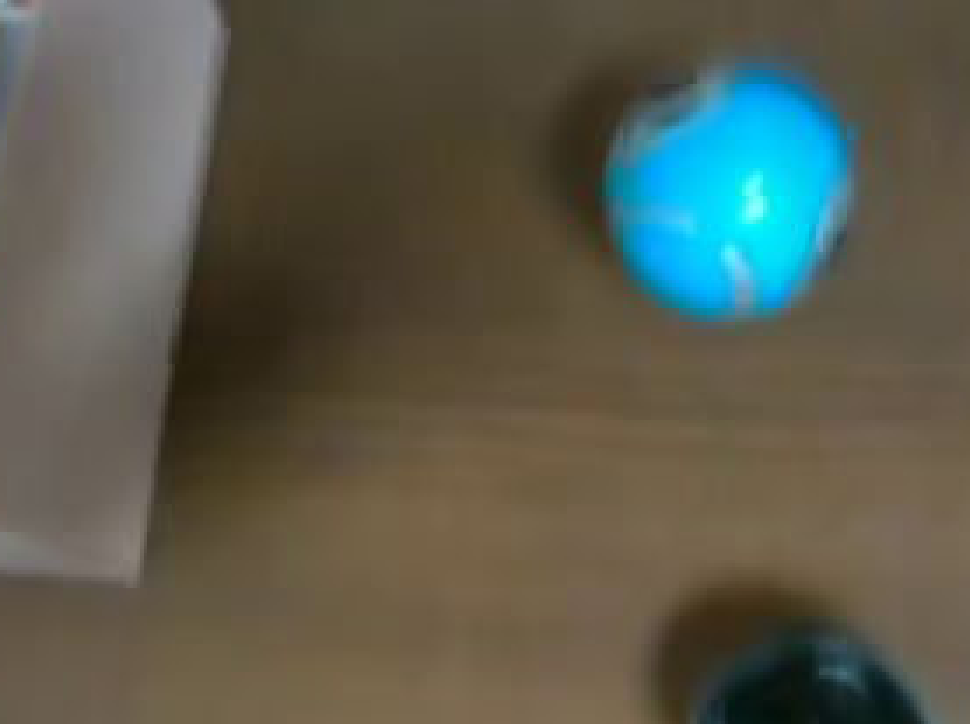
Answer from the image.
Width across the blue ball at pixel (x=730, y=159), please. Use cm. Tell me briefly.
The span of the blue ball at pixel (x=730, y=159) from edge to edge is 5.5 cm.
